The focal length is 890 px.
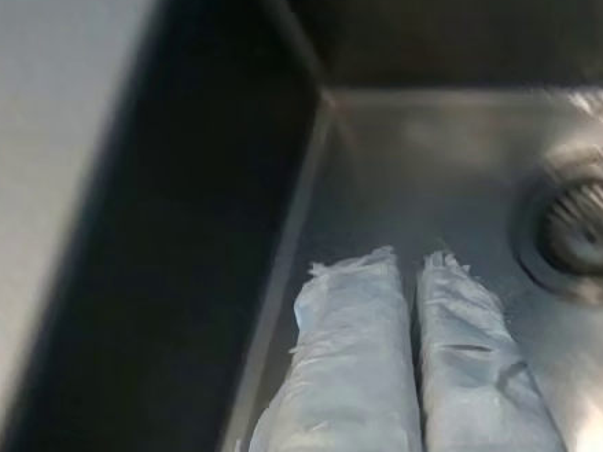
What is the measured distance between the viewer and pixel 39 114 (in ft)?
1.796

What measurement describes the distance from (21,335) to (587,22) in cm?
43.5

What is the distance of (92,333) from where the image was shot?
0.528 meters

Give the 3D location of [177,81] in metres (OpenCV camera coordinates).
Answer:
(-0.081, -0.093, 0.599)

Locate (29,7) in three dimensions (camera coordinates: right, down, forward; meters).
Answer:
(-0.177, -0.140, 0.599)

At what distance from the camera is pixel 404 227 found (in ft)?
2.222

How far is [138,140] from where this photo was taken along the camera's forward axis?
0.564 metres

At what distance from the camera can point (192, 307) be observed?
2.046 feet

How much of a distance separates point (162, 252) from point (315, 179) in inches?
7.00

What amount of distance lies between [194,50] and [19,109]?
12.5 cm

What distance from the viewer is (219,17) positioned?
636 millimetres

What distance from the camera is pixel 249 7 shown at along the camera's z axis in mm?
665

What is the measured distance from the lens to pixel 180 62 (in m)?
0.602

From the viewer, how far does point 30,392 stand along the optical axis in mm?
474

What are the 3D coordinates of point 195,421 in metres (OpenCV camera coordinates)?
(-0.075, 0.138, 0.615)
